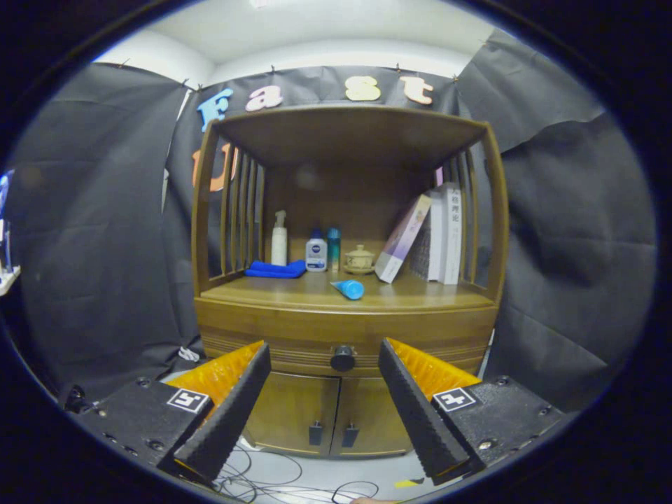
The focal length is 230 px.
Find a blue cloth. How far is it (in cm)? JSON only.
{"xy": [262, 270], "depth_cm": 53.9}
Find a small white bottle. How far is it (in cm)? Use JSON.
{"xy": [278, 243], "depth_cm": 62.9}
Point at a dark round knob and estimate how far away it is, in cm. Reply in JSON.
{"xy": [343, 359], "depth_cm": 28.3}
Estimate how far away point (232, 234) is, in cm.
49.7
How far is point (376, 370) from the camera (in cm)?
31.7
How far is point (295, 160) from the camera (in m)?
0.583
